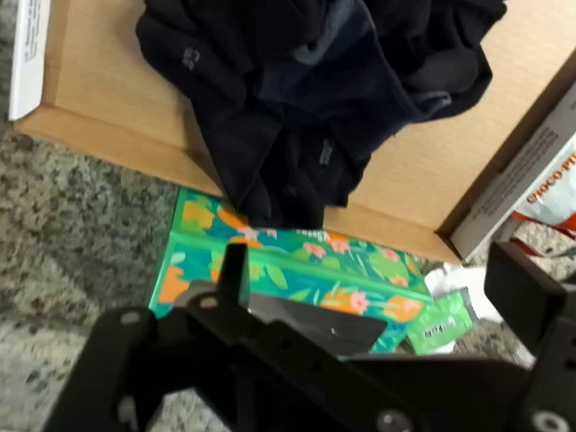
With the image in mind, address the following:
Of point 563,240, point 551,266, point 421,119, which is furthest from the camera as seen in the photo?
point 551,266

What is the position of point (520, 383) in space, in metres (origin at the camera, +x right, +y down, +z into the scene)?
(0.047, 0.034, 0.089)

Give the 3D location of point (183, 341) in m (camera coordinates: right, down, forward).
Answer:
(-0.026, 0.032, 0.111)

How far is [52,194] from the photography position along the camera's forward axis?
392mm

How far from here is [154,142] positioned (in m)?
0.36

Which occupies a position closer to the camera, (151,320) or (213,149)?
(151,320)

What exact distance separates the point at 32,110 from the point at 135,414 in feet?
1.02

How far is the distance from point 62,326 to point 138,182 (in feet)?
0.45

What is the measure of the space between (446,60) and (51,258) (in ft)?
1.25

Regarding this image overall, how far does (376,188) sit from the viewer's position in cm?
40.8

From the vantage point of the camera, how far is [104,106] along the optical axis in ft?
1.12

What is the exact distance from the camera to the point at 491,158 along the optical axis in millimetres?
400

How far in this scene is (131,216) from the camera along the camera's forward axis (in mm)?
413

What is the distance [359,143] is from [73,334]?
275 millimetres

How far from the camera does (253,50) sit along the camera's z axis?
0.29 m

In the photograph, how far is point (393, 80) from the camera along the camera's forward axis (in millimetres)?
278
